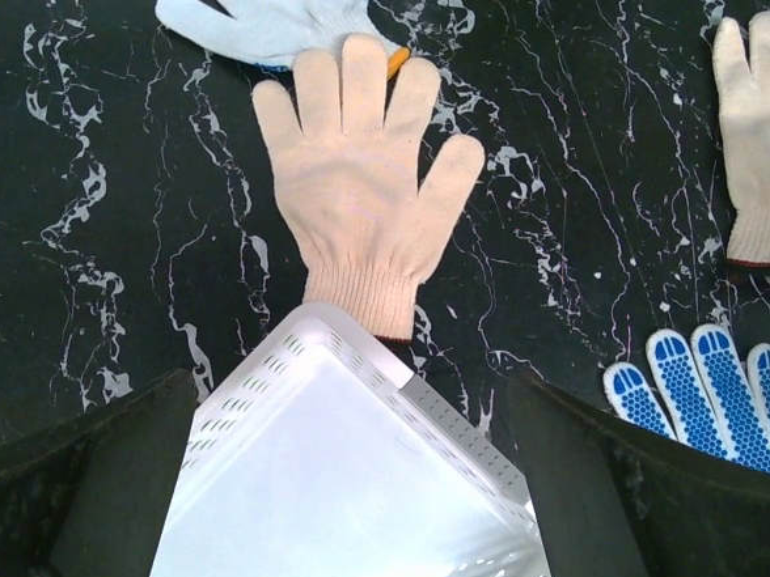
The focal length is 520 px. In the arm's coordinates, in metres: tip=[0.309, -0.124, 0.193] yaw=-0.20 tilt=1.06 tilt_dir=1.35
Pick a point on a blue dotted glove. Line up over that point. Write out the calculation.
Blue dotted glove: at (722, 406)
Going straight down, the gripper lands at: (342, 402)
Error right in the picture ≈ 0.243 m
Error up in the picture ≈ -0.003 m
Picture right, in the arm's axes = (cos(yaw), sin(yaw)) = (cos(-0.20), sin(-0.20)) = (0.980, -0.199)
Picture up, in the arm's axes = (-sin(yaw), cos(yaw)) = (0.199, 0.980)
Move = error right × picture right + error up × picture up = 0.243 × (0.980, -0.199) + (-0.003) × (0.199, 0.980) = (0.238, -0.051) m
New position = tip + move = (0.309, -0.124) + (0.238, -0.051) = (0.547, -0.175) m
Length of the move = √(0.238² + (-0.051)²) = 0.243 m
Already lined up (within 0.02 m)? 0.243 ≥ 0.02, so no
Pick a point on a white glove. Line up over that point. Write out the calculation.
White glove: at (748, 85)
Going straight down, the gripper lands at: (342, 402)
Error right in the picture ≈ 0.287 m
Error up in the picture ≈ 0.222 m
Picture right, in the arm's axes = (cos(yaw), sin(yaw)) = (cos(-0.20), sin(-0.20)) = (0.980, -0.199)
Picture up, in the arm's axes = (-sin(yaw), cos(yaw)) = (0.199, 0.980)
Move = error right × picture right + error up × picture up = 0.287 × (0.980, -0.199) + 0.222 × (0.199, 0.980) = (0.325, 0.160) m
New position = tip + move = (0.309, -0.124) + (0.325, 0.160) = (0.634, 0.036) m
Length of the move = √(0.325² + 0.160²) = 0.362 m
Already lined up (within 0.02 m)? 0.362 ≥ 0.02, so no
